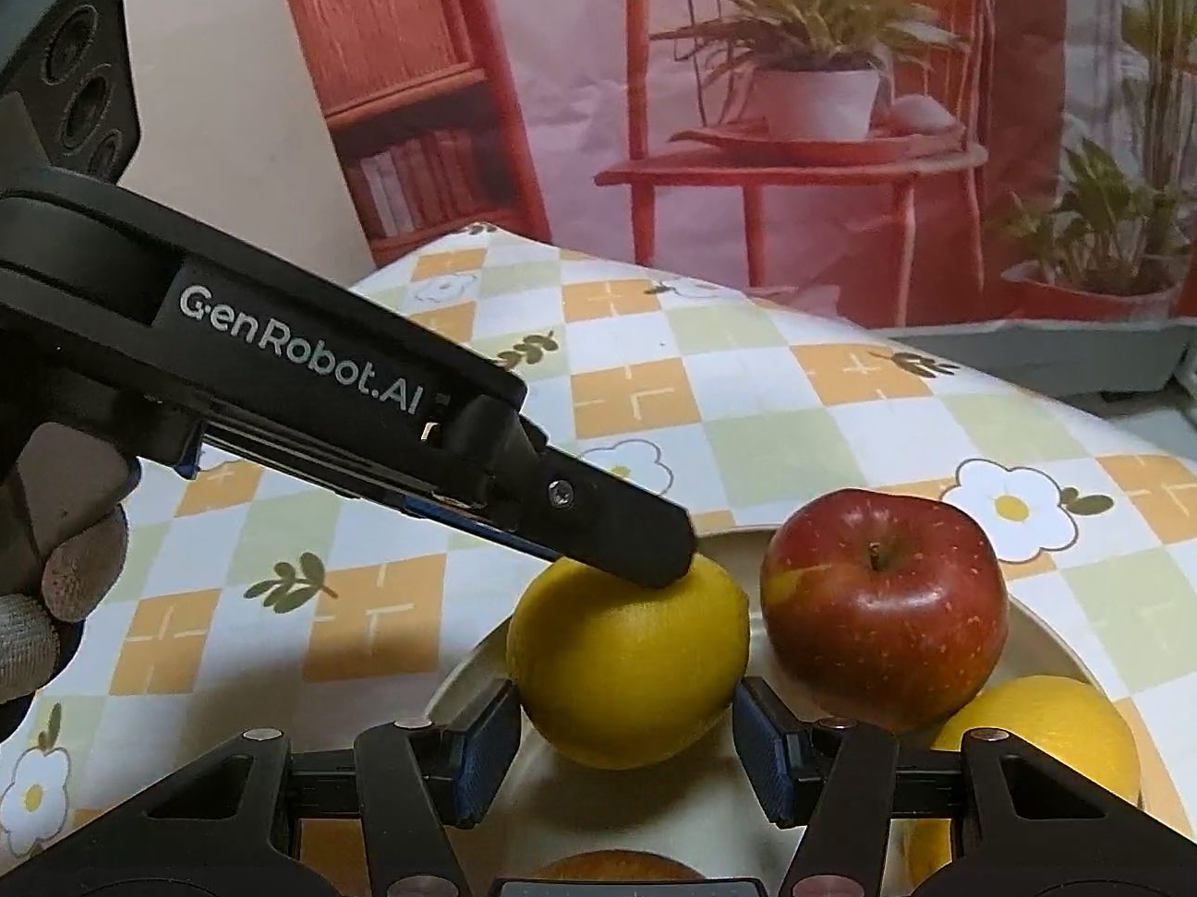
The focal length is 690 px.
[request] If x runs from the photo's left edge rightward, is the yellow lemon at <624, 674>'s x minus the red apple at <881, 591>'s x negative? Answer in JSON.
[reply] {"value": "yes"}
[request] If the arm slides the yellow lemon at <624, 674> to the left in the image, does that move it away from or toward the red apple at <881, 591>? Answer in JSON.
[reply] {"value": "away from"}
